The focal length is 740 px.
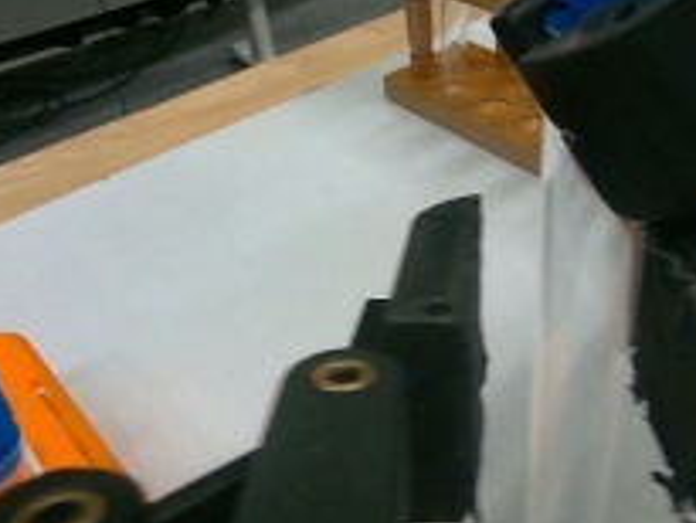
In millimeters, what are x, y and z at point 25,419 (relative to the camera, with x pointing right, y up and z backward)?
(-86, -43, -222)

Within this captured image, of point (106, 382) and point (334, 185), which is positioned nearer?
point (106, 382)

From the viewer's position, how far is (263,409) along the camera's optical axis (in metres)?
0.273

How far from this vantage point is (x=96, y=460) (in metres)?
0.207

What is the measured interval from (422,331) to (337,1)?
231.5 centimetres

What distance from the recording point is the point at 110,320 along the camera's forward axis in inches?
12.72

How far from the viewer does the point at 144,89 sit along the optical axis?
188.9 cm

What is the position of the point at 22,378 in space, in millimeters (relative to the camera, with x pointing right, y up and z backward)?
(-92, -34, -236)

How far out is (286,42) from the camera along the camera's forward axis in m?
2.054

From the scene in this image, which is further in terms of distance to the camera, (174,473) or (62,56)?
(62,56)

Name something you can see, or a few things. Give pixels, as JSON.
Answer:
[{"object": "clear test tube", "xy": [582, 337]}]

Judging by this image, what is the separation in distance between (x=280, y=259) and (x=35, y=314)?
0.330 ft

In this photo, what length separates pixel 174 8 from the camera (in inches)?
86.83

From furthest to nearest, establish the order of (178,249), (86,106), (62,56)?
1. (62,56)
2. (86,106)
3. (178,249)

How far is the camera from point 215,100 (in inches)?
19.93

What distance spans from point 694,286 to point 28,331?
30.3 centimetres

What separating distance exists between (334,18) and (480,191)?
75.71 inches

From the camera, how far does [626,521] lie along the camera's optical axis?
0.704 ft
